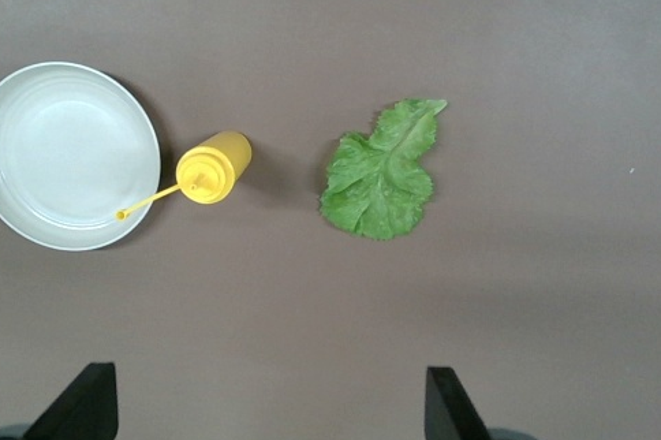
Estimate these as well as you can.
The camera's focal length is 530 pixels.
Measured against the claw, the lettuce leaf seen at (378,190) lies right.
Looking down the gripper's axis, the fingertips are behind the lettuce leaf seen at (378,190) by 0.402 m.
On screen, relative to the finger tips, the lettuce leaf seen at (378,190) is higher.
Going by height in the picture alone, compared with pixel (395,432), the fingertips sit higher.
